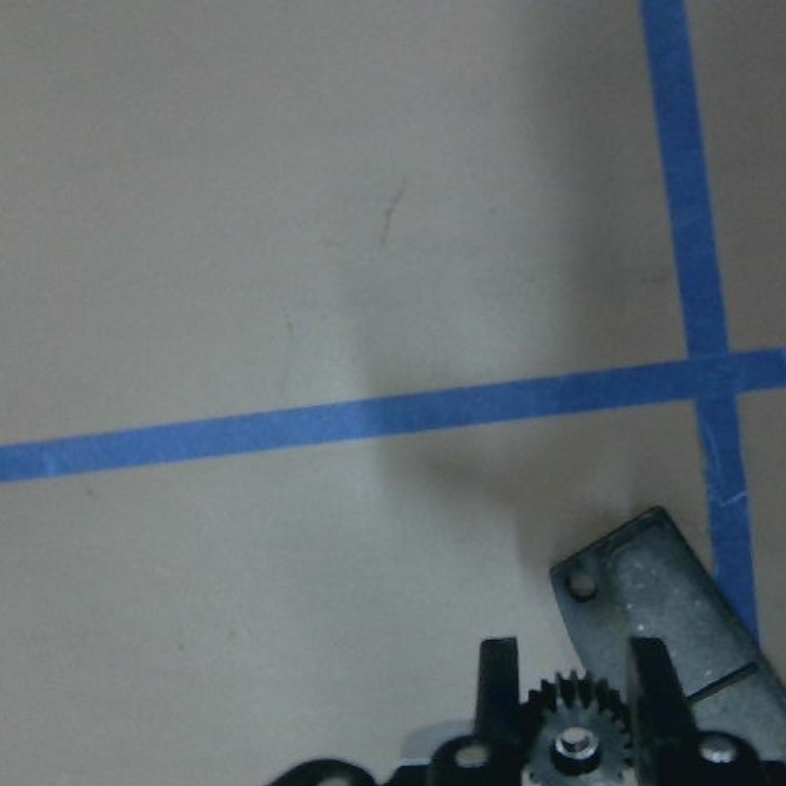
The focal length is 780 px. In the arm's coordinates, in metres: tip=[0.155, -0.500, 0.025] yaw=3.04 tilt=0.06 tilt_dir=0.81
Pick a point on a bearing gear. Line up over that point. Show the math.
Bearing gear: at (576, 716)
Going straight down, the gripper lands at: (571, 686)
Offset right in the image ~ 0.000 m
Offset up in the image ~ -0.003 m
Image right, in the arm's axes = (cos(yaw), sin(yaw)) = (cos(3.04), sin(3.04)) = (-0.995, 0.101)
Image up, in the arm's axes = (-sin(yaw), cos(yaw)) = (-0.101, -0.995)
Move = offset right * image right + offset up * image up = 0.000 * (-0.995, 0.101) + (-0.003) * (-0.101, -0.995) = (0.000, 0.003) m
Target = tip + move = (0.155, -0.500) + (0.000, 0.003) = (0.155, -0.497) m
Distance to move = sqrt(0.000**2 + 0.003**2) = 0.003 m
Lined up to begin with (within 0.02 m)? 0.003 < 0.02, so yes
